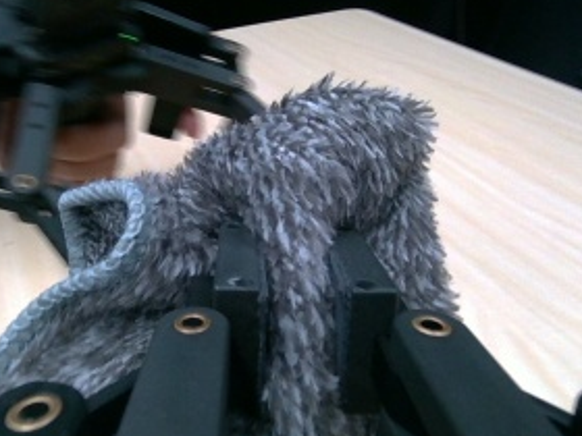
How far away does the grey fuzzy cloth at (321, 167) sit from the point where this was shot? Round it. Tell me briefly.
It's about 0.09 meters away.

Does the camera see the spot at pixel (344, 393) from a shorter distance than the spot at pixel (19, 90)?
Yes.

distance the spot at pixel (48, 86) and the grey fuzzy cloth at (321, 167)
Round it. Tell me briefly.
Roughly 0.13 meters in a straight line.

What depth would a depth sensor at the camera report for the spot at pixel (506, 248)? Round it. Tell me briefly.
Its depth is about 0.31 meters.

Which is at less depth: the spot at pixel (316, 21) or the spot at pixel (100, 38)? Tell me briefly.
Looks like the spot at pixel (100, 38).

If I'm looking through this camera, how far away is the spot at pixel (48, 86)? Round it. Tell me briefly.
0.16 meters or so.

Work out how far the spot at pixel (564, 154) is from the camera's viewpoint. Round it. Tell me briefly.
Estimated at 0.41 meters.

